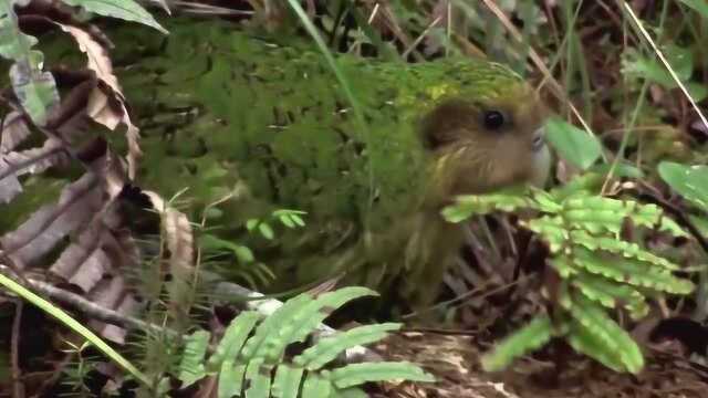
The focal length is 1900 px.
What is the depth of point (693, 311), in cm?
169.0
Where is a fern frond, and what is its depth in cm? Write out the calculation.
Pixel: (587, 269)
Endpoints: (561, 187), (623, 370)
Size in pixels = sqrt((623 - 561)^2 + (370 - 187)^2) = 193 px
Real size ≈ 15.0 cm
Depth = focal length * real size / size in pixels = 1900 * 15.0 / 193 = 147.7 cm
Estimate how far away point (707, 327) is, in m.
1.658
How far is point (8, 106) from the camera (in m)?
1.404
